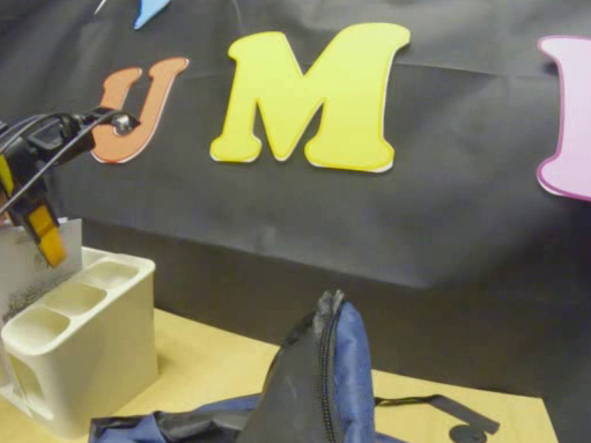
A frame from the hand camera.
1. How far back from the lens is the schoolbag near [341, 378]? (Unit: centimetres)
14.0 cm
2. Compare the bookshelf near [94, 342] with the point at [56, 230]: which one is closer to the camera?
the bookshelf near [94, 342]
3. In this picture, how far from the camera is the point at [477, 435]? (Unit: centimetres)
39.0 cm
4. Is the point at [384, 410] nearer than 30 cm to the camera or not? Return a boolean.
false
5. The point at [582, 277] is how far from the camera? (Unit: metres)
0.408 m
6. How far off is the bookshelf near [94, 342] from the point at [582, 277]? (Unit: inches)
24.7 in
